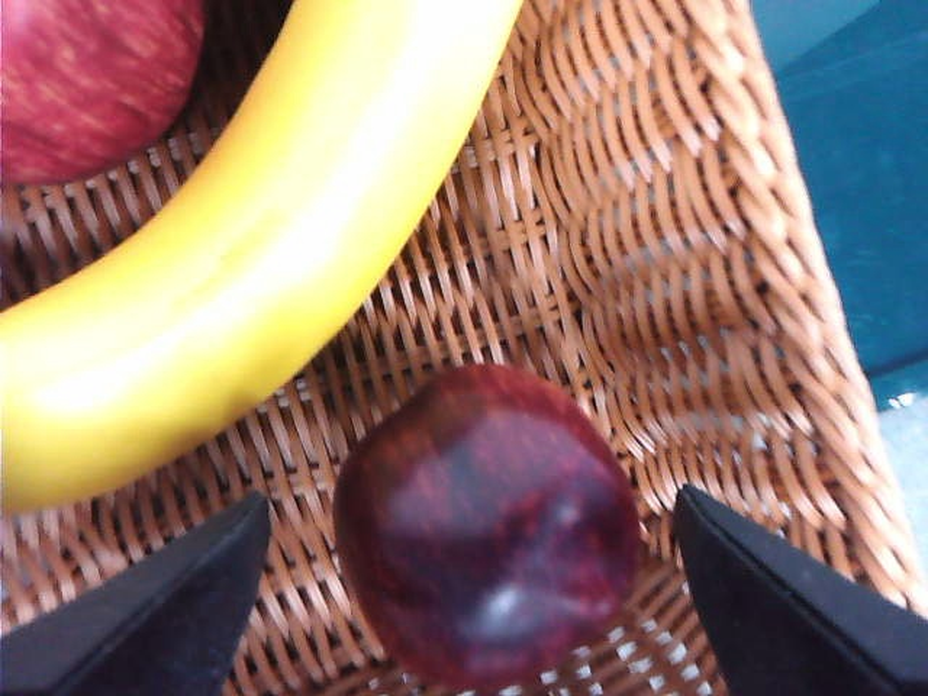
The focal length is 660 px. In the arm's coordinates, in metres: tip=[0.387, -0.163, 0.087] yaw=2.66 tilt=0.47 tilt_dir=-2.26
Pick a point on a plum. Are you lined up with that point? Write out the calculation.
Plum: at (485, 529)
Where the gripper would land: (480, 507)
Error right in the image ≈ -0.001 m
Error up in the image ≈ -0.002 m
Image right, in the arm's axes = (cos(yaw), sin(yaw)) = (cos(2.66), sin(2.66)) = (-0.886, 0.463)
Image up, in the arm's axes = (-sin(yaw), cos(yaw)) = (-0.463, -0.886)
Move = error right × image right + error up × image up = -0.001 × (-0.886, 0.463) + (-0.002) × (-0.463, -0.886) = (0.002, 0.001) m
Target = tip + move = (0.387, -0.163) + (0.002, 0.001) = (0.389, -0.162) m
Distance to move = √(0.002² + 0.001²) = 0.002 m
Lined up (within 0.02 m)? 0.002 < 0.02, so yes
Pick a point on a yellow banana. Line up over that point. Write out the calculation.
Yellow banana: at (248, 274)
Where the gripper would land: (480, 507)
Error right in the image ≈ -0.045 m
Error up in the image ≈ 0.044 m
Image right, in the arm's axes = (cos(yaw), sin(yaw)) = (cos(2.66), sin(2.66)) = (-0.886, 0.463)
Image up, in the arm's axes = (-sin(yaw), cos(yaw)) = (-0.463, -0.886)
Move = error right × image right + error up × image up = -0.045 × (-0.886, 0.463) + 0.044 × (-0.463, -0.886) = (0.019, -0.060) m
Target = tip + move = (0.387, -0.163) + (0.019, -0.060) = (0.406, -0.223) m
Distance to move = √(0.019² + (-0.060)²) = 0.063 m
Lined up before the move (within 0.02 m)? 0.063 ≥ 0.02, so no
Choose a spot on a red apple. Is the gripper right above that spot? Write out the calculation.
Red apple: at (86, 80)
Where the gripper would land: (480, 507)
Error right in the image ≈ -0.070 m
Error up in the image ≈ 0.075 m
Image right, in the arm's axes = (cos(yaw), sin(yaw)) = (cos(2.66), sin(2.66)) = (-0.886, 0.463)
Image up, in the arm's axes = (-sin(yaw), cos(yaw)) = (-0.463, -0.886)
Move = error right × image right + error up × image up = -0.070 × (-0.886, 0.463) + 0.075 × (-0.463, -0.886) = (0.027, -0.099) m
Target = tip + move = (0.387, -0.163) + (0.027, -0.099) = (0.414, -0.262) m
Distance to move = √(0.027² + (-0.099)²) = 0.103 m
Lined up (within 0.02 m)? 0.103 ≥ 0.02, so no
